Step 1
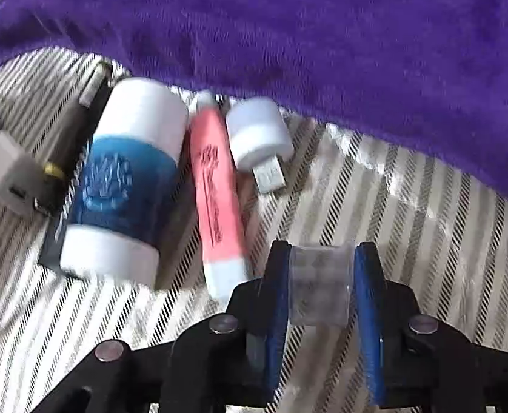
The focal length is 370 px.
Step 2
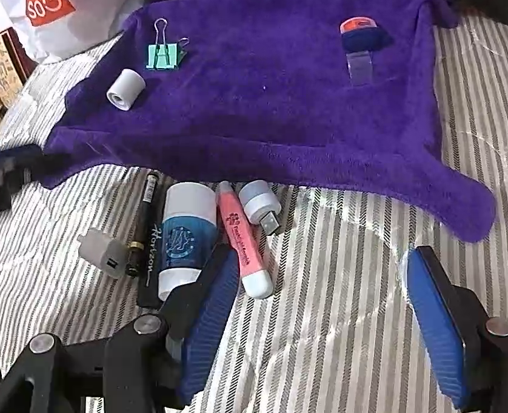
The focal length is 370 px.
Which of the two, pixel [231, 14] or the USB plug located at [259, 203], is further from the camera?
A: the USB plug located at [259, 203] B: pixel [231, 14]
B
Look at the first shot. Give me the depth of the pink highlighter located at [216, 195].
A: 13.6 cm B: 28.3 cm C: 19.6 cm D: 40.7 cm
A
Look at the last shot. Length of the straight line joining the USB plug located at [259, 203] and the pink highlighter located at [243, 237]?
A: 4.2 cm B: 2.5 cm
B
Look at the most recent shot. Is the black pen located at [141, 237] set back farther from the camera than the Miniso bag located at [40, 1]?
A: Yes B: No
B
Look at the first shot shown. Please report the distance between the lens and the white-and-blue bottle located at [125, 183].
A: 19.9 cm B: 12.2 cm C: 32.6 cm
B
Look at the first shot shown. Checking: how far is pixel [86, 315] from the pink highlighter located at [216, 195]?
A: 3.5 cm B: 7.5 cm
B
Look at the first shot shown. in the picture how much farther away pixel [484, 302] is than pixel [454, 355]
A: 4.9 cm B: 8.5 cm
A
